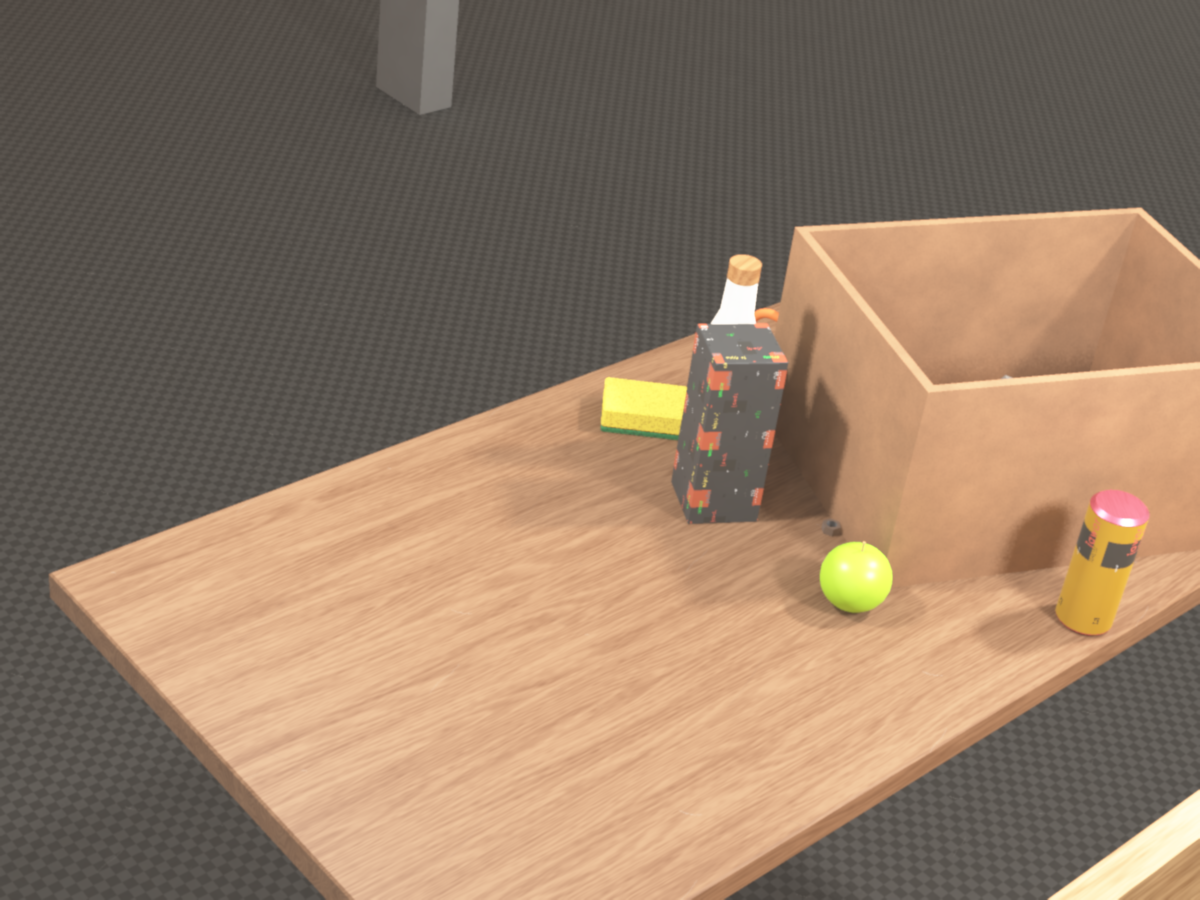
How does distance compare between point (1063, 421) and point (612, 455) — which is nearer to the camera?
point (1063, 421)

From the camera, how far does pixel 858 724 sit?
1.63 m

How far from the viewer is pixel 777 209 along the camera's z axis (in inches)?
171.62

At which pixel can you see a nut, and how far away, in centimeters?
[831,527], 184.2 centimeters

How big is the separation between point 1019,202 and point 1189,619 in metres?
1.54

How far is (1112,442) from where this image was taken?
5.803ft

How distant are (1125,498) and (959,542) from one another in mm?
158

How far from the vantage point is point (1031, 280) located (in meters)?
2.01

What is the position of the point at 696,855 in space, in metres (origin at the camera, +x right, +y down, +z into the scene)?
(0.075, 0.314, 1.480)

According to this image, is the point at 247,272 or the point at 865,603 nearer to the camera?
the point at 865,603

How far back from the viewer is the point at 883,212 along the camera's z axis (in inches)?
173.54

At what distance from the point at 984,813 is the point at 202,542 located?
1.50 m

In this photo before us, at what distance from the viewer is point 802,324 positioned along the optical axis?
74.55 inches

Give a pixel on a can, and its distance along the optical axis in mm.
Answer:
[1102,562], 1711 mm

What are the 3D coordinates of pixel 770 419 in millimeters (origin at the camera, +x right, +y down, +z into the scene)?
(159, -28, 1780)

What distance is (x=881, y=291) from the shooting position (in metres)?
1.96

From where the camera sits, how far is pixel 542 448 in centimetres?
191.2

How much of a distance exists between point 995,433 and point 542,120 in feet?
9.96

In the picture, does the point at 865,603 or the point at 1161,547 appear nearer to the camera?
the point at 865,603
